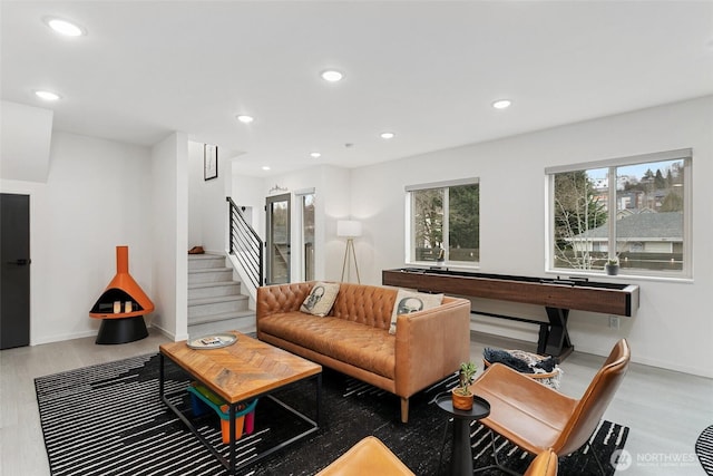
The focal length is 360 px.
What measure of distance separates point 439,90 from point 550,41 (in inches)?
37.7

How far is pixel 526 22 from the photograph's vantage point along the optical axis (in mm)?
2115

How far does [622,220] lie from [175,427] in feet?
15.0

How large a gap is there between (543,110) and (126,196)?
5.28m

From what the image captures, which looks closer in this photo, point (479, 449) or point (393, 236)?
point (479, 449)

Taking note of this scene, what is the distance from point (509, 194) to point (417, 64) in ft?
8.23

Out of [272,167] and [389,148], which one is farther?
[272,167]

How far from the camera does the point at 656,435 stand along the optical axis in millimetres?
2336

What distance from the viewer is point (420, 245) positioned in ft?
18.7

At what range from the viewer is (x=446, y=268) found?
5.22 metres

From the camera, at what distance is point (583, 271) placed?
402 cm

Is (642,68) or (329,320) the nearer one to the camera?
(642,68)

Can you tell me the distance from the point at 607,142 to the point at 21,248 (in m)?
6.68

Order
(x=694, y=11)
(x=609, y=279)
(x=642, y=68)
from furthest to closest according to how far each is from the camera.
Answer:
(x=609, y=279)
(x=642, y=68)
(x=694, y=11)

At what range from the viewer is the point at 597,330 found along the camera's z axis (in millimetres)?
3830

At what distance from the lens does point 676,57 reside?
2.52 m

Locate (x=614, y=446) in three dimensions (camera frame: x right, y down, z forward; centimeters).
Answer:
(159, 129, 221)

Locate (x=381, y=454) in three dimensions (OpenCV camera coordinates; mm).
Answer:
(91, 780, 1288)

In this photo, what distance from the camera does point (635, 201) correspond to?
12.3 feet

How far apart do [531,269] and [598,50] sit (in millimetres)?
2562

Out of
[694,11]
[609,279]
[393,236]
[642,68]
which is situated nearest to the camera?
[694,11]

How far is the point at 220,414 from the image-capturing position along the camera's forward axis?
2.26m

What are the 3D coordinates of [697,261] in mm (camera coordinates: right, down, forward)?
(3130, 214, 3270)
